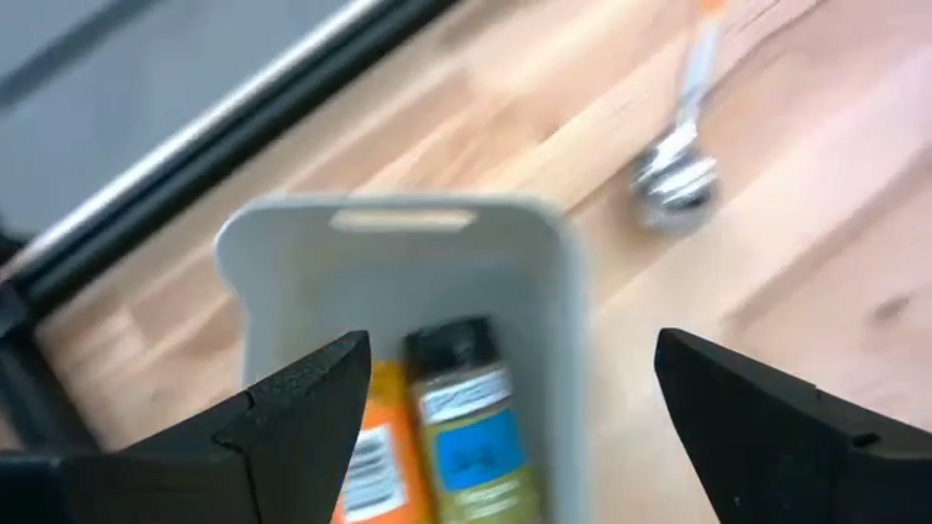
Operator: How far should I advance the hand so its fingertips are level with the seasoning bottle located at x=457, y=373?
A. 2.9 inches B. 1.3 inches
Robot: A. 2.9 inches
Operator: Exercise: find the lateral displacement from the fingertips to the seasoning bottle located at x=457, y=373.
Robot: left by 0.6 inches
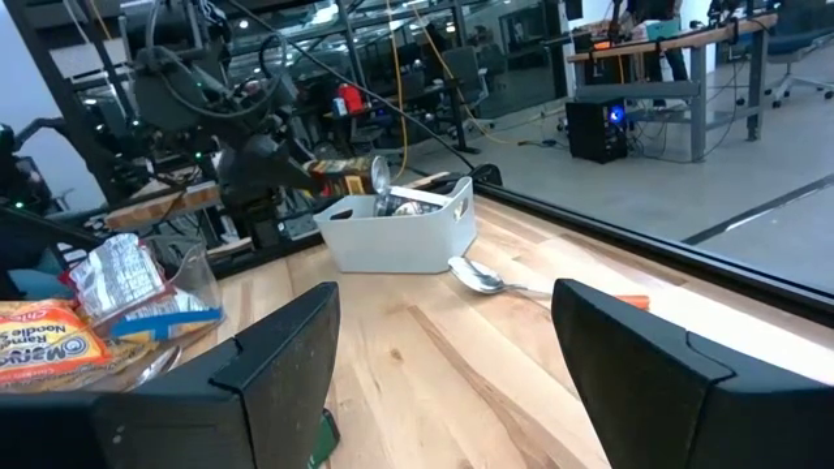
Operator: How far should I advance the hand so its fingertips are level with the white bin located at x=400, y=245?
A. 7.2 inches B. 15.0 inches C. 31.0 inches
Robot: B. 15.0 inches
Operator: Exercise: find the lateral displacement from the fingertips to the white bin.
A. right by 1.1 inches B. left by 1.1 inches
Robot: B. left by 1.1 inches
